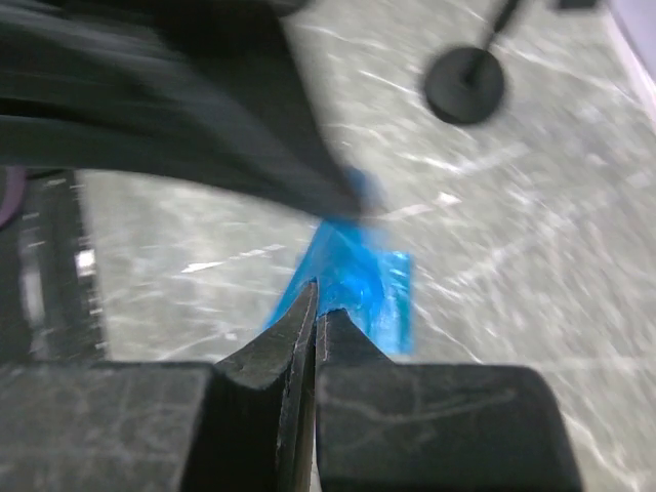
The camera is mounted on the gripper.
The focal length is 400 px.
dist the spot at column 76, row 351 to the spot at column 74, row 30 (cm) = 45
farther target (the spot at column 588, row 226, the spot at column 74, row 30) = spot at column 588, row 226
depth to the spot at column 624, row 162 (cm) = 50
depth of the spot at column 171, row 116 (cm) = 10
the spot at column 243, row 52 range from camera (cm) = 12
the spot at column 76, row 351 z distance from camera (cm) = 44
the spot at column 640, row 304 z-depth (cm) = 46
